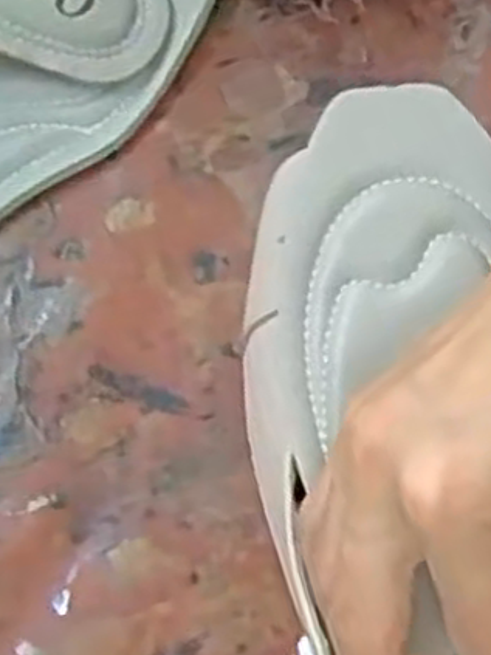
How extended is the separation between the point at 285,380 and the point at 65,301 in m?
0.09

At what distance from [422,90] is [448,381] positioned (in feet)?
0.39

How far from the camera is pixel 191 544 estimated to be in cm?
33.8

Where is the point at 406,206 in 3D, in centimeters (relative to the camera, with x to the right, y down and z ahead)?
(4.8, -3.6, 31.9)

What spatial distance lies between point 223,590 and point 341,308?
95 millimetres

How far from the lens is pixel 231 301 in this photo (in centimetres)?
36.9

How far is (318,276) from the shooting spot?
31.6cm

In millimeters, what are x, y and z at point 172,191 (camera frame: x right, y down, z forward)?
(-25, -48, 384)

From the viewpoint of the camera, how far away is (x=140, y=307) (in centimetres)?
36.9

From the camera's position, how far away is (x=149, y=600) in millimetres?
333

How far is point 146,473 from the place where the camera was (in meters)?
0.35

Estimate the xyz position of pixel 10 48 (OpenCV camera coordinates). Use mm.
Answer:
(-80, -96, 386)

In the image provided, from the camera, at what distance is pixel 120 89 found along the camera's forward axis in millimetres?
391

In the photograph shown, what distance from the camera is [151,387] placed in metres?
0.36

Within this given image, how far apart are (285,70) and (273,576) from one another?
7.32 inches

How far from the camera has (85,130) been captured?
391 millimetres
